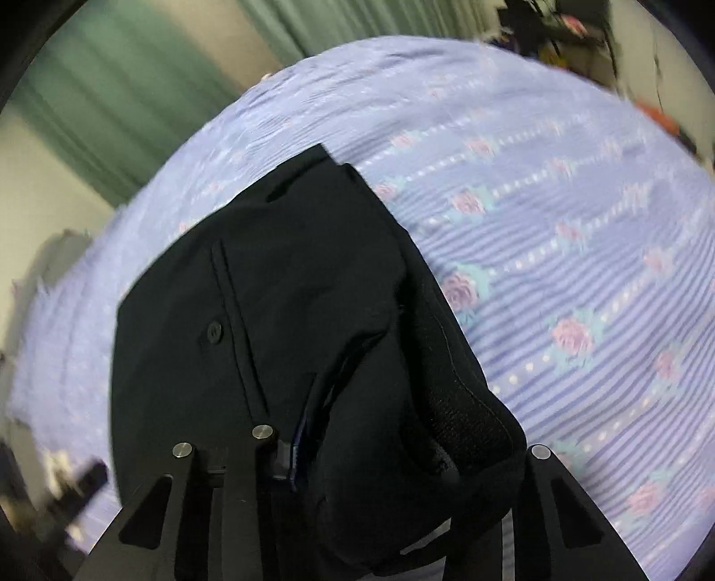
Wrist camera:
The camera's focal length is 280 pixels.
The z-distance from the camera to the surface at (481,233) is 0.153 m.
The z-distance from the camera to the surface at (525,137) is 0.177 m.
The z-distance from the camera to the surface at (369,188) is 0.187 m.
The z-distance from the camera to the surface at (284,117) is 0.375 m.
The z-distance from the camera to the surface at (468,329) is 0.134 m.
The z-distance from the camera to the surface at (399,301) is 0.132 m.
